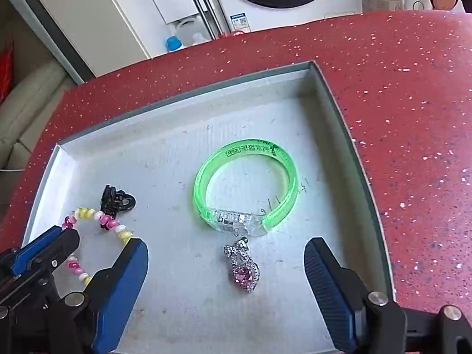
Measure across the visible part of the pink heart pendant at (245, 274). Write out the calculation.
Real size ≈ 3.2 cm
Edges: (233, 243), (252, 291)
Size in pixels = sqrt((252 - 233)^2 + (291 - 243)^2) = 52 px
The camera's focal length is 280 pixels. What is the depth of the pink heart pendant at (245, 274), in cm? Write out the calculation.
Depth = focal length * real size / size in pixels = 280 * 3.2 / 52 = 17.2 cm
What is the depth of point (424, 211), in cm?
15.4
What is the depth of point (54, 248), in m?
0.171
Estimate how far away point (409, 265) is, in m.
0.140
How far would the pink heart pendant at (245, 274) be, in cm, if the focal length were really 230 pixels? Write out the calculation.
Depth = focal length * real size / size in pixels = 230 * 3.2 / 52 = 14.2 cm
